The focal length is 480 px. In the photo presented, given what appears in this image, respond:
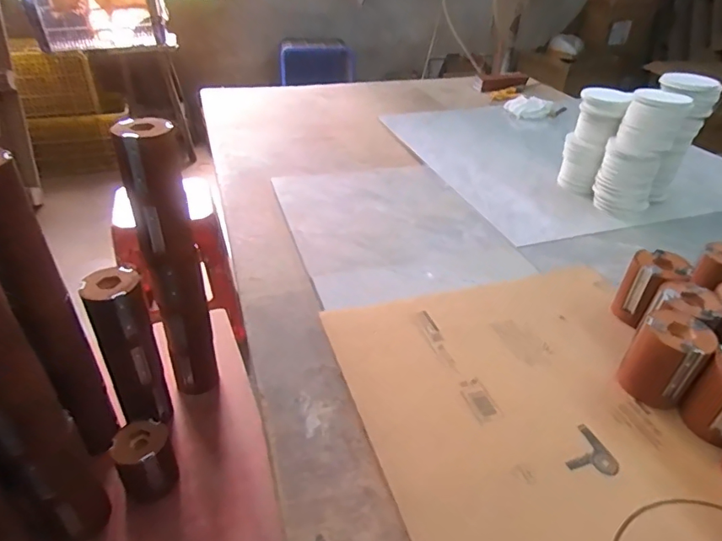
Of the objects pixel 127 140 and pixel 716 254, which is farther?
pixel 716 254

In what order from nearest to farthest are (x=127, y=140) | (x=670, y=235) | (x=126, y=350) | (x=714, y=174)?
(x=127, y=140), (x=126, y=350), (x=670, y=235), (x=714, y=174)

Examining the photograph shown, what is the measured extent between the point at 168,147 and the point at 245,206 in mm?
365

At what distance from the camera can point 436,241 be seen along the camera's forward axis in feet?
3.00

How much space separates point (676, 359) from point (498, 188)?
617mm

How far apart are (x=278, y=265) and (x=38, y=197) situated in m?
2.00

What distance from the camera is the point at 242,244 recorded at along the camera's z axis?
0.90 m

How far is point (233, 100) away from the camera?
1510 mm

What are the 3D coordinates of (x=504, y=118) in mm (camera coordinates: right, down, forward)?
(448, -475, 1495)

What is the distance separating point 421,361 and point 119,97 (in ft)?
7.80

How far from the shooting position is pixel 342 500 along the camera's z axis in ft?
1.67

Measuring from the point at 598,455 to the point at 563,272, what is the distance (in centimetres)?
36.6

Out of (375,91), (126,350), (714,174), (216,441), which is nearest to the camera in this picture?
(126,350)

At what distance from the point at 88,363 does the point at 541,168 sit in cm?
104.5

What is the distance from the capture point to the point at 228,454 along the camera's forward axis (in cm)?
78.7

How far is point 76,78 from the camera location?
2.36m

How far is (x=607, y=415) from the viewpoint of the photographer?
59.8 cm

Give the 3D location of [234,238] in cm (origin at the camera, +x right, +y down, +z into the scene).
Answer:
(-23.9, -6.1, 90.4)

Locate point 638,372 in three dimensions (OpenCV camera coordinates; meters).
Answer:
(0.350, 0.128, 0.605)

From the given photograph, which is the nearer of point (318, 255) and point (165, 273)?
point (165, 273)

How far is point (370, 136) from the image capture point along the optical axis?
52.81 inches

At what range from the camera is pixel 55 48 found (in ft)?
7.02

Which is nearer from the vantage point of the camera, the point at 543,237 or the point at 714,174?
the point at 543,237
